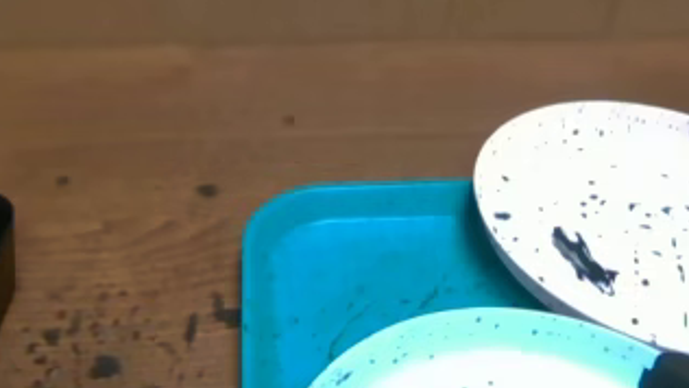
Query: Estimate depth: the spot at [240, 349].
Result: The spot at [240, 349] sits about 11.6 in away.
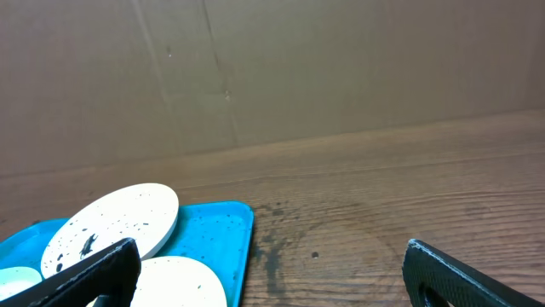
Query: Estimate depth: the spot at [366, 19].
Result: The spot at [366, 19] sits about 20.2 in away.
